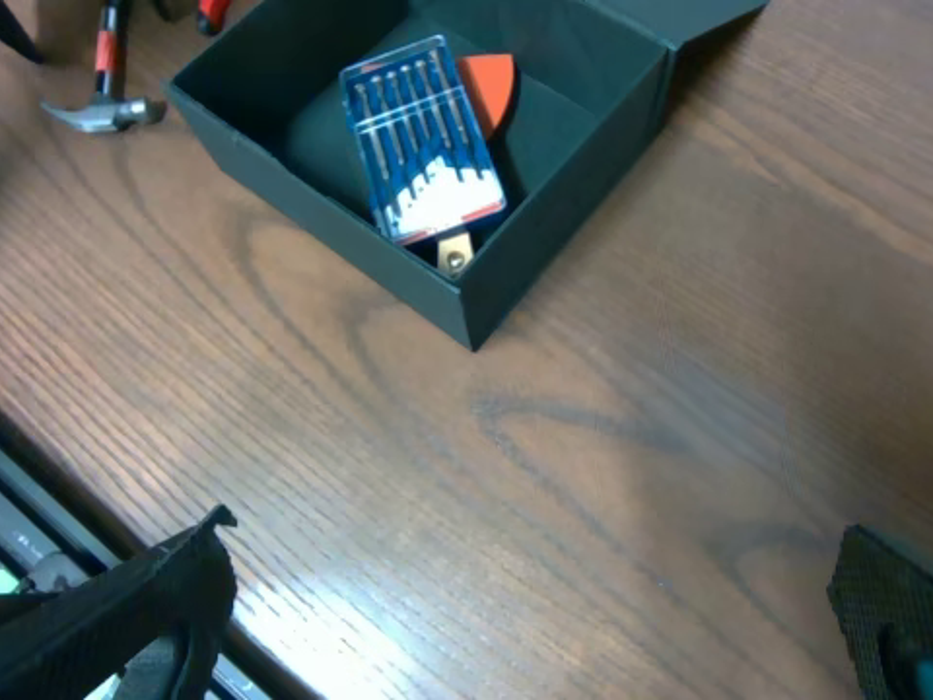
Input: Which way must you shift to be aligned with the hammer @ column 111, row 113: left or right?
Output: left
Input: Along the approach axis, how far is the hammer @ column 111, row 113 ahead of the jaws, in centimeters? Round it. Digits only.
Output: 34
